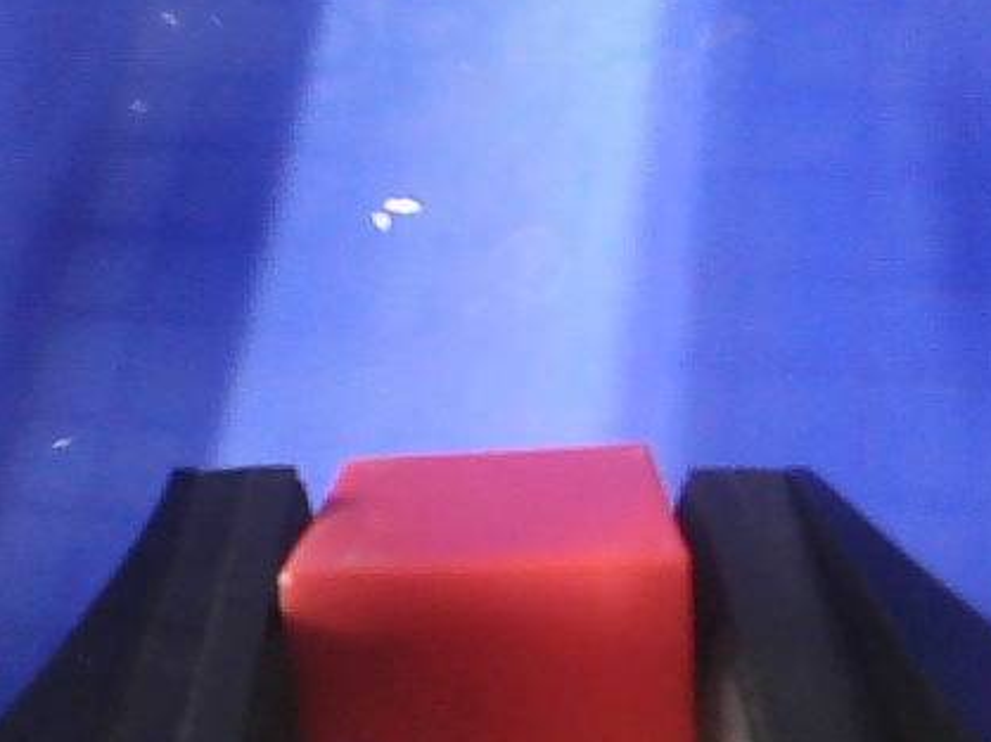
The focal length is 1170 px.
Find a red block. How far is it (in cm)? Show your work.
Pixel: (491, 612)
Endpoints: (298, 659), (691, 643)
Span in the image = √((691 − 298)² + (659 − 643)²) = 393 px
Physical span ≈ 3.1 cm
Distance from the camera = focal length × physical span ÷ span in the image = 1170 × 3.1 ÷ 393 = 9.2 cm
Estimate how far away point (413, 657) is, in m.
0.09
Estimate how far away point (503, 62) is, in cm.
39.9
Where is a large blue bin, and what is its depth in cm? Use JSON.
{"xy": [311, 86], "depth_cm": 40.7}
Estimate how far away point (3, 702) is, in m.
0.33
